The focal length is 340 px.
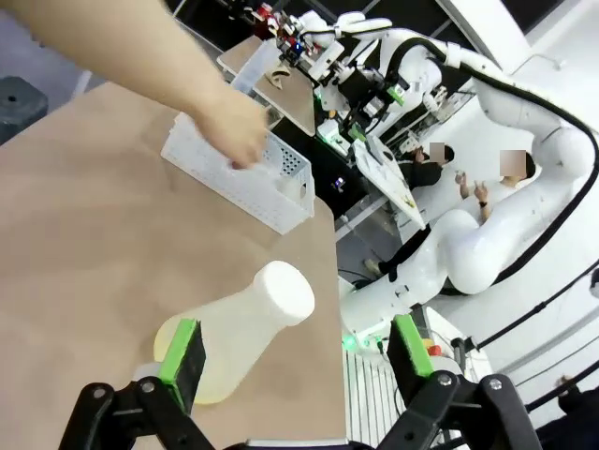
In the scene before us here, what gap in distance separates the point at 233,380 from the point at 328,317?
0.297 m

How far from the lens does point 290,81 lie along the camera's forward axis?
2.063 meters

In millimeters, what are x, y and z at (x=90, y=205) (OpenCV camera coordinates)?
(-257, -31, 365)

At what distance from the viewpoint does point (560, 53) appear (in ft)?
9.324

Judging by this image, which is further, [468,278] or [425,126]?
[425,126]

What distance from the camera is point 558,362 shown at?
5.605 feet

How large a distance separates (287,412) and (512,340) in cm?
254.7

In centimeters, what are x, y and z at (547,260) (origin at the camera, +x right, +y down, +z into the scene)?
(204.9, 23.6, 223.7)

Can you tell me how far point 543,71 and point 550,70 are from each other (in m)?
0.118

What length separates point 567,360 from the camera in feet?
5.588

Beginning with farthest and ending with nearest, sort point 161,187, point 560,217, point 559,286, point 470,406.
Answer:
point 559,286
point 560,217
point 161,187
point 470,406

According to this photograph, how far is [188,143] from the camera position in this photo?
504mm

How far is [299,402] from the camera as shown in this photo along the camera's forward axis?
40.4cm

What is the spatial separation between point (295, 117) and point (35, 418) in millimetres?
1596

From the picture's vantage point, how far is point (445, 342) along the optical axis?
3.451ft

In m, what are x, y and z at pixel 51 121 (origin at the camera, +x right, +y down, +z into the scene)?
(-0.358, -0.160, 0.382)

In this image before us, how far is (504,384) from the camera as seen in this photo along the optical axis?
0.088 m

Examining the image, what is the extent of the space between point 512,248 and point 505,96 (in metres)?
0.311

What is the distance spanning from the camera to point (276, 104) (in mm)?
1537

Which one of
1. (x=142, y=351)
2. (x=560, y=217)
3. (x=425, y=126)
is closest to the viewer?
(x=142, y=351)

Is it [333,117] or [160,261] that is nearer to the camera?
[160,261]

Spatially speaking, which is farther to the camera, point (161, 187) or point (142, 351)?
point (161, 187)

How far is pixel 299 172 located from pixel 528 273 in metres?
2.544
